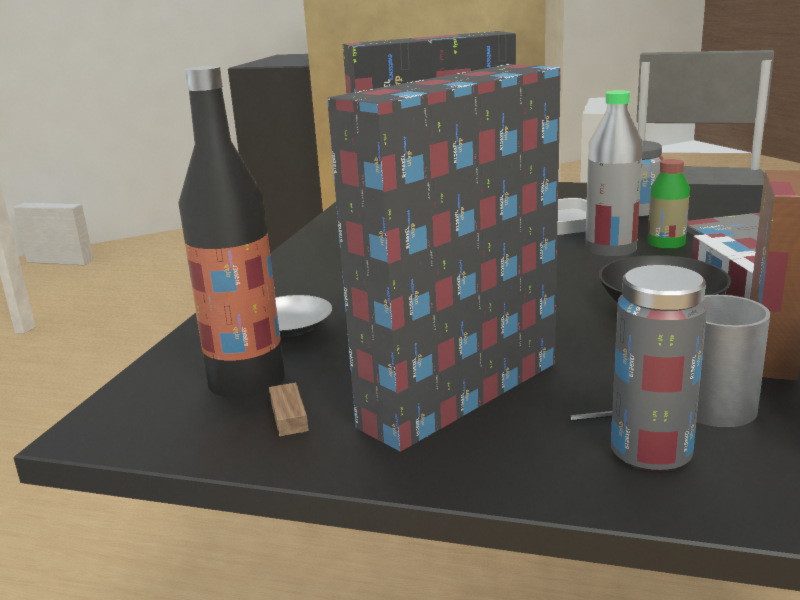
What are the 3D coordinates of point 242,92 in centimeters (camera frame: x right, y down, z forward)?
(-49.4, -65.1, 255.4)

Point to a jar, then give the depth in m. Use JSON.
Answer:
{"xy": [658, 366], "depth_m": 0.590}

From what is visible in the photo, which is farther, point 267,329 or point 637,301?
point 267,329

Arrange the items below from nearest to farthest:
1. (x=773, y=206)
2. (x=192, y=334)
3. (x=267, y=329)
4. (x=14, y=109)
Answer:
1. (x=773, y=206)
2. (x=267, y=329)
3. (x=192, y=334)
4. (x=14, y=109)

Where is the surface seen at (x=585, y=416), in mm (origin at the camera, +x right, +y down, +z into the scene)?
(161, 101, 705)

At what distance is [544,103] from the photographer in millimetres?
695

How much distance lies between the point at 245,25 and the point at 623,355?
146.68 inches

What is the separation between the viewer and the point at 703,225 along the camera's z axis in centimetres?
115.3

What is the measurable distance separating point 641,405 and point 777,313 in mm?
212

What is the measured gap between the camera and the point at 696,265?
94.2 cm

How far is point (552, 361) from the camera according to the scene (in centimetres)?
80.1

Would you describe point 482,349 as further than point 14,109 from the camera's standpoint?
No

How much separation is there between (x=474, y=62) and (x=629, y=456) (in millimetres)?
527

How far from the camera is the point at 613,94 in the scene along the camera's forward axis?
3.368 ft

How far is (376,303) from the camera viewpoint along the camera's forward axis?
63.7 cm

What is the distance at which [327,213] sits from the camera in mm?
1352

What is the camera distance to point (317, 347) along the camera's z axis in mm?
872

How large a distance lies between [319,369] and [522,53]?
146.7cm
